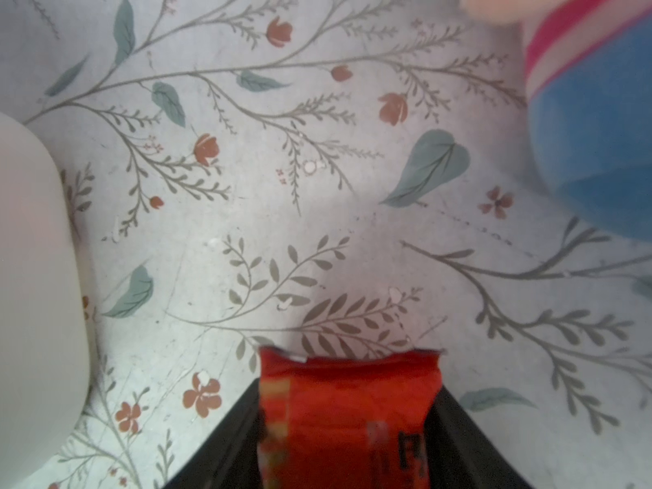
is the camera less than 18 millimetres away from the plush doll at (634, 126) no
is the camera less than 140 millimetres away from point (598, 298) yes
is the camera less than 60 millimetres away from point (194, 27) no
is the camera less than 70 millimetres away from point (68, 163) no
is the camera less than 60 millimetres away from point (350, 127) no
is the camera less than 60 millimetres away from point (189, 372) no
